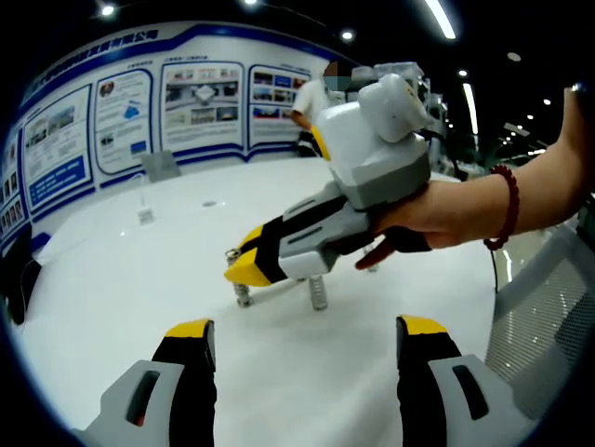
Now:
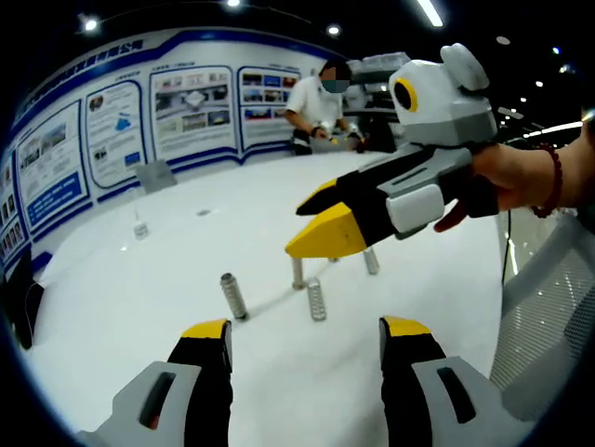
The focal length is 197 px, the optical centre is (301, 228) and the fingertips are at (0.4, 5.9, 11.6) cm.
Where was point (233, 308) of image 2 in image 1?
[238, 292]
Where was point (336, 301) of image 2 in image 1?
[337, 292]
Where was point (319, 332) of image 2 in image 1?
[319, 321]
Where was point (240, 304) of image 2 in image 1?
[244, 289]
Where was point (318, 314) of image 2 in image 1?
[319, 303]
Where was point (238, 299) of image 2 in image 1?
[243, 284]
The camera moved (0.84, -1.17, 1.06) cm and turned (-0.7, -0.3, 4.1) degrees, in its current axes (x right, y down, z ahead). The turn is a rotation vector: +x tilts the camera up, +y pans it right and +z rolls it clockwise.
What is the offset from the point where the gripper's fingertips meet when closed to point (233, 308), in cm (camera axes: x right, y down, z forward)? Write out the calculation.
In image 1: (238, 292)
Lens distortion: too large to triangulate
Depth by eye ~ 17.4 cm
Right of the camera ~ -6.6 cm
Down from the camera ~ 7.9 cm
Offset = (right, down, depth) - fingertips = (-6.6, 7.9, 17.4) - (0.4, 5.9, 11.6) = (-7.0, 2.0, 5.8) cm
Would the fingertips close on that exact spot? no
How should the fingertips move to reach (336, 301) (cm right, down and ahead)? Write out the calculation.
In image 1: (337, 292)
Lens distortion: too large to triangulate
Depth by eye ~ 20.5 cm
Right of the camera ~ 3.8 cm
Down from the camera ~ 8.1 cm
Offset = (right, down, depth) - fingertips = (3.8, 8.1, 20.5) - (0.4, 5.9, 11.6) = (3.4, 2.2, 8.9) cm
Would the fingertips close on that exact spot? no
